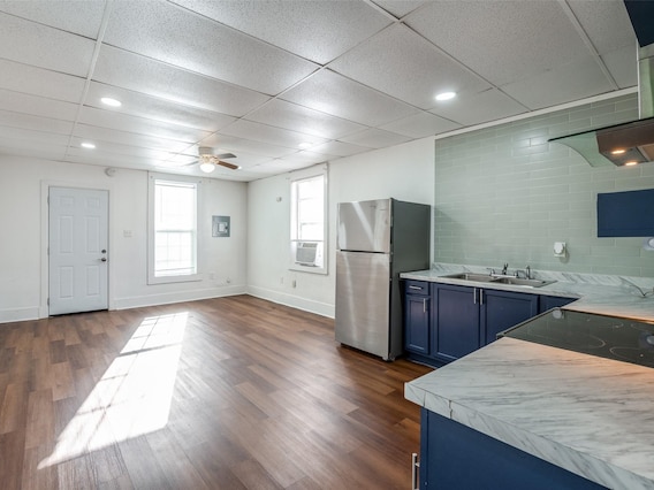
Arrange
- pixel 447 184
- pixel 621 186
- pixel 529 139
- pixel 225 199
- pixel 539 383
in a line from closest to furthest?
pixel 539 383 < pixel 621 186 < pixel 529 139 < pixel 447 184 < pixel 225 199

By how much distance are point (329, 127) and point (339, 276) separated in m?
1.72

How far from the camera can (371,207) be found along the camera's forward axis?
3.76 m

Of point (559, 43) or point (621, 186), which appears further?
point (621, 186)

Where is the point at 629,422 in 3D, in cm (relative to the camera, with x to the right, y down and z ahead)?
(65, 38, 76)

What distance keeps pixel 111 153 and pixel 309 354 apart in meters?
3.96

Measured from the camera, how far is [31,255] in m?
5.03

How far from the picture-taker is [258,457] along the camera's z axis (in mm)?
2045

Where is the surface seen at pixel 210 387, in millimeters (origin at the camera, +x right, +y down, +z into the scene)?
(-1026, 1243, 2944)

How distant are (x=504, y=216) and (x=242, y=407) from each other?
119 inches

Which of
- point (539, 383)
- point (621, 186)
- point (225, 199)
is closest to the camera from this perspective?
point (539, 383)

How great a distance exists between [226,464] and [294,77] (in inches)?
102

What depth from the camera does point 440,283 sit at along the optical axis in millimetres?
3374

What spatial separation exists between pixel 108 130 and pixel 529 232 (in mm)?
4522

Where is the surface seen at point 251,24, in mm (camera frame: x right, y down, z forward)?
(-421, -1221, 1873)

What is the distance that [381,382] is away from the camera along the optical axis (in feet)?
10.2

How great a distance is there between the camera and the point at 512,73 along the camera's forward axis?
2515 millimetres

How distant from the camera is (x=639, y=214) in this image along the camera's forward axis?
1135 millimetres

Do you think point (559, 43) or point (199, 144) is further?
point (199, 144)

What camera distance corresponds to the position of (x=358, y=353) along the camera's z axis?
3.88 metres

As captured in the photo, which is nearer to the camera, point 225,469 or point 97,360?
point 225,469

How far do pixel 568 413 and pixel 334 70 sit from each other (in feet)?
7.66

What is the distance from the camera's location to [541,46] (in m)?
2.17
